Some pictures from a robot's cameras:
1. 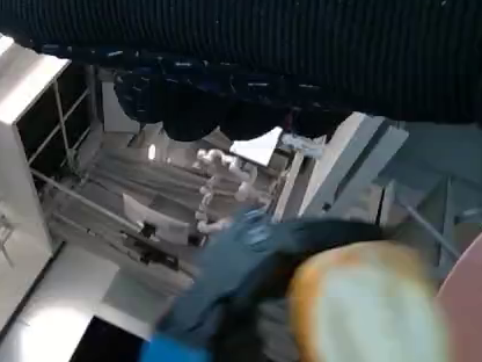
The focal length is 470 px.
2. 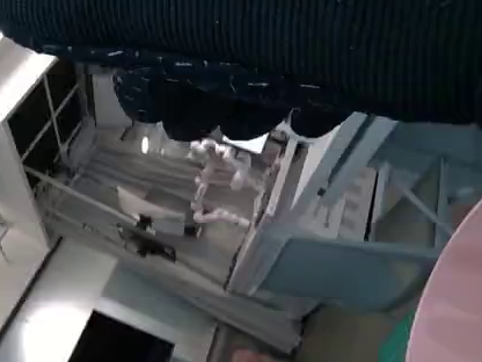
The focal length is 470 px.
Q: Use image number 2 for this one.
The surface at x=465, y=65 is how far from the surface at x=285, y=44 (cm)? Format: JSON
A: {"answer_cm": 2.4}
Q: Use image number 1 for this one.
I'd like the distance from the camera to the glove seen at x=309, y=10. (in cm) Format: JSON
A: {"answer_cm": 7.6}
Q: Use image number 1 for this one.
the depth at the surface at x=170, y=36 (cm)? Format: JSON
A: {"answer_cm": 8.2}
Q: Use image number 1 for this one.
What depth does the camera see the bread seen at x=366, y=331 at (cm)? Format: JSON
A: {"answer_cm": 12.6}
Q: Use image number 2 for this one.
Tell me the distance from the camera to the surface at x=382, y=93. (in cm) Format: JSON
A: {"answer_cm": 7.0}
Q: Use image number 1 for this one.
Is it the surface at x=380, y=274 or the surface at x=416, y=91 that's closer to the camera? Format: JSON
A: {"answer": "surface at x=416, y=91"}
